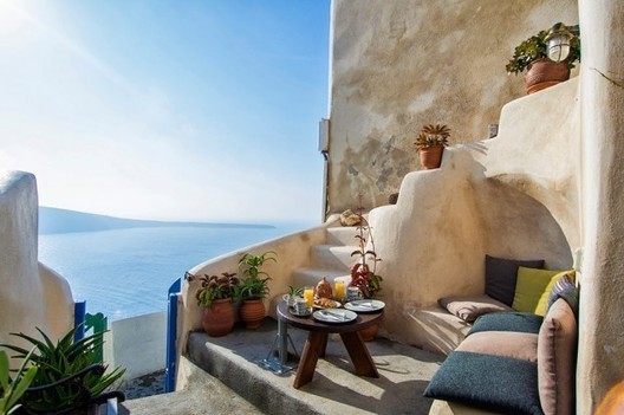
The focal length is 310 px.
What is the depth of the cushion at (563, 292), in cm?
191.4
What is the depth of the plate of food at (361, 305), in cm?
243.0
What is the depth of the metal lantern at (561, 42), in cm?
253.7
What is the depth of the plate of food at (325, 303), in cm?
246.1
